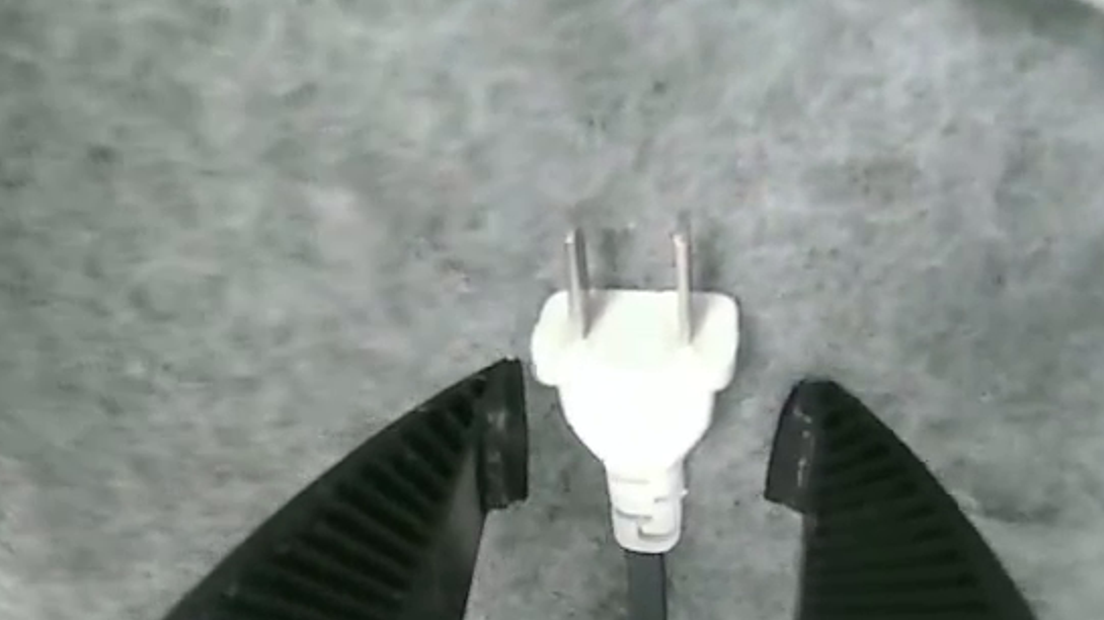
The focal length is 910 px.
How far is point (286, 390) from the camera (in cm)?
13.4
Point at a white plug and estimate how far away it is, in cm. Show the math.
Pixel: (639, 361)
Edge pixels: (531, 346), (712, 406)
Apparent size = √((712 − 531)² + (406 − 346)²) = 191 px
Real size ≈ 2.4 cm
Depth = focal length × real size ÷ apparent size = 910 × 2.4 ÷ 191 = 11.4 cm
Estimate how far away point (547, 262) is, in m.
0.118
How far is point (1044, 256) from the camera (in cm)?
10.7
